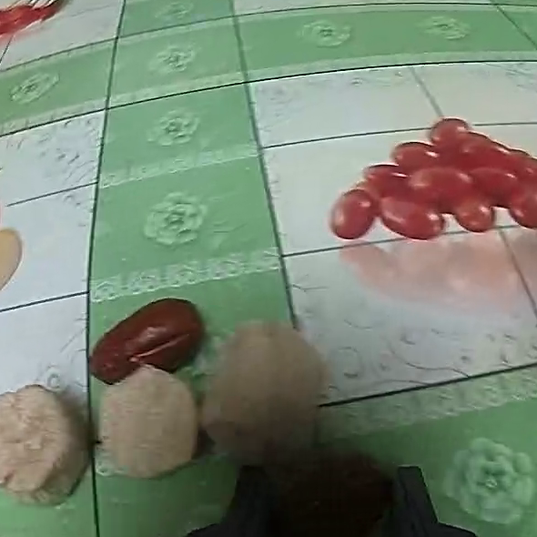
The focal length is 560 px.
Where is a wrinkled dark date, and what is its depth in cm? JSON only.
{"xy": [162, 336], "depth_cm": 13.4}
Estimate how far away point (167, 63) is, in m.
0.216
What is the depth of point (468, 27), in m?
0.234
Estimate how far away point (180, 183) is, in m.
0.177
